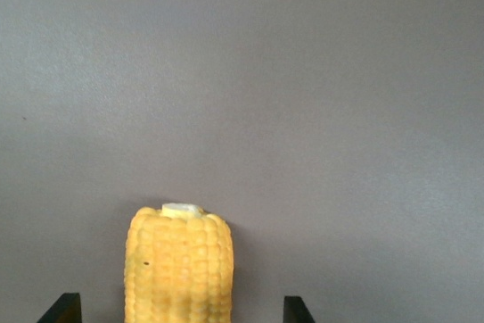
Question: image from the wrist: is it up or down to get on the corn at (179, 294)
Answer: up

Question: distance left right from fingers to the corn at (179, 294)?
Answer: left 0.001 m

